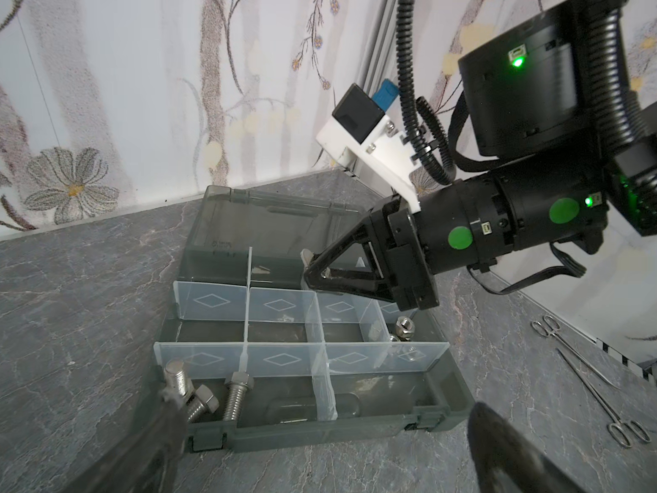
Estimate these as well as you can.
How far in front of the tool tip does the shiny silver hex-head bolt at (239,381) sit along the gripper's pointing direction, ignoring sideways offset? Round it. 11 cm
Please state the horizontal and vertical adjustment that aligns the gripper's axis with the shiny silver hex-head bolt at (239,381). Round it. left: 8 cm; down: 12 cm
